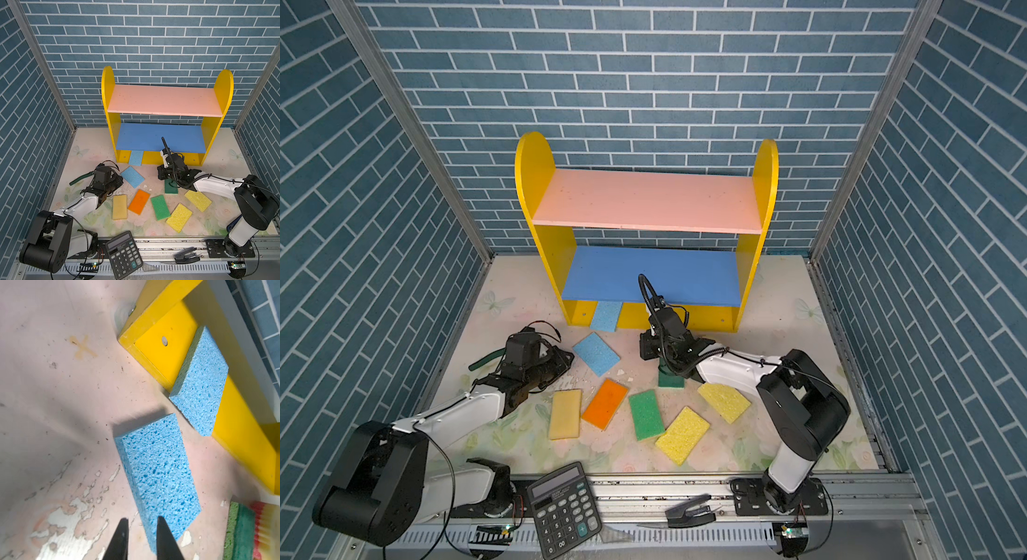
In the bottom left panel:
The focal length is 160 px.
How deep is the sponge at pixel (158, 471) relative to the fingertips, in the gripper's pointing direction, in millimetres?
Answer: 51mm
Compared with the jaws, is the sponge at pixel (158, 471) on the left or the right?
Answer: Right
